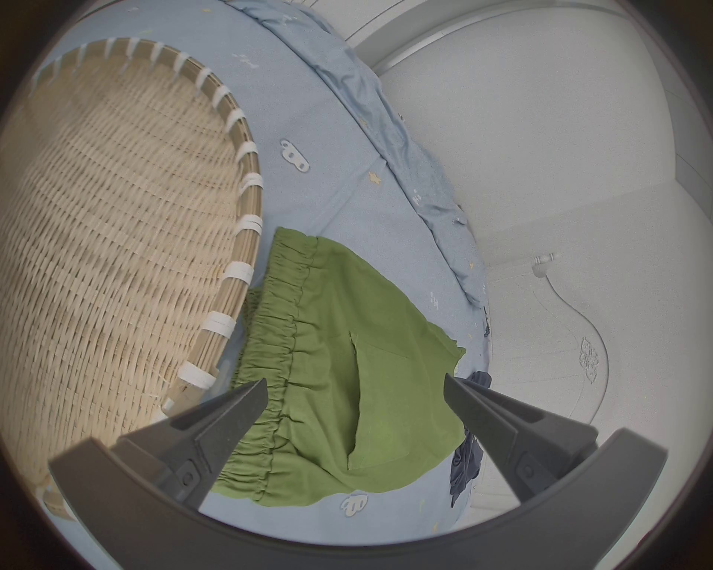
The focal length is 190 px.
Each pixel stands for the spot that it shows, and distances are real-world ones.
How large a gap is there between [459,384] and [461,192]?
1.684 m

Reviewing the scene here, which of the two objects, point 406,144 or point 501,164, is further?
point 501,164

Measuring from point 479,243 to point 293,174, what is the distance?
5.923ft

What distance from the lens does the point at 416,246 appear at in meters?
0.430

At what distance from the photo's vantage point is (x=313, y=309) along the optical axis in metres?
0.155

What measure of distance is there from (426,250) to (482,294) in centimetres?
50.6

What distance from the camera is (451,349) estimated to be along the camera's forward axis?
394 millimetres

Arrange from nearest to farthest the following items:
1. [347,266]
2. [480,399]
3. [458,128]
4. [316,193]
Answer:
1. [480,399]
2. [347,266]
3. [316,193]
4. [458,128]

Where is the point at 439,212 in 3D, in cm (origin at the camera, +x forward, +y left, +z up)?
(53.6, -25.3, 22.1)

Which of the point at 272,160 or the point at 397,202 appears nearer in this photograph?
the point at 272,160

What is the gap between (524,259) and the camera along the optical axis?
1.084 m

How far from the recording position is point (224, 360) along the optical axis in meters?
0.115

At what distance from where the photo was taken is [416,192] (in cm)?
47.4

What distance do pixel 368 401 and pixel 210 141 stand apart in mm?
238

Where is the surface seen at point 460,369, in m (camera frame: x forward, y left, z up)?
(0.509, -0.316, -0.256)

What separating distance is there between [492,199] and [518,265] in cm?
59.9

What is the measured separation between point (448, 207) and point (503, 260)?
3.430ft

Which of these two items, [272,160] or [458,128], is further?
[458,128]

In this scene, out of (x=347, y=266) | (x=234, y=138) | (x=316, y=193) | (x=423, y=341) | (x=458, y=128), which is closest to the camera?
(x=234, y=138)

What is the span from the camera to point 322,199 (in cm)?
23.0

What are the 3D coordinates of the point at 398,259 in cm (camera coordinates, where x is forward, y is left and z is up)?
(34.5, -7.7, 4.6)

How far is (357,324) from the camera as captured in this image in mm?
192

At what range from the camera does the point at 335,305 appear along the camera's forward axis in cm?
17.8
